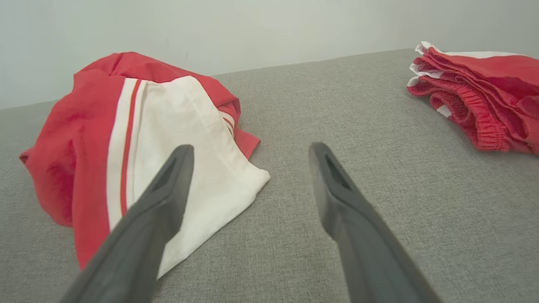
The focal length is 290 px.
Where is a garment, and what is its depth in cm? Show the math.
Location: (126, 117)
Endpoints: (55, 221), (230, 93)
Span in pixels = √((230 - 55)² + (221 - 93)²) = 217 px
Physical span ≈ 17.4 cm
Distance = focal length · physical span / span in pixels = 290 · 17.4 / 217 = 23.3 cm
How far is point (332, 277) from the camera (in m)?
0.177
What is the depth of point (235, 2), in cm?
57.9
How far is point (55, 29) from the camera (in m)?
0.587
